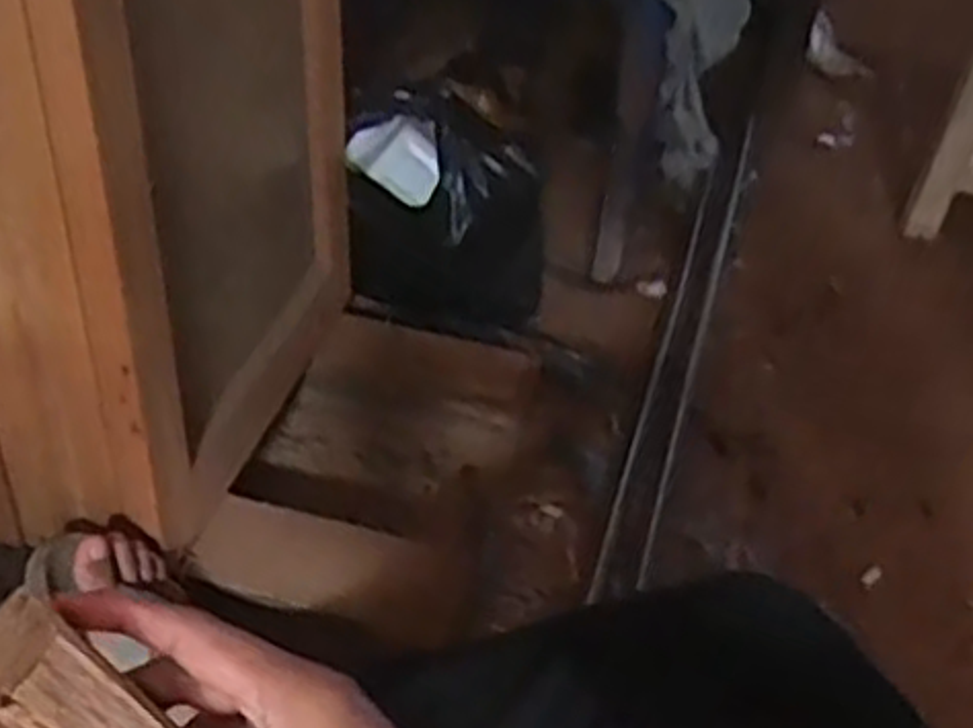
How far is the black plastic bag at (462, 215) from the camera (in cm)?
135.8
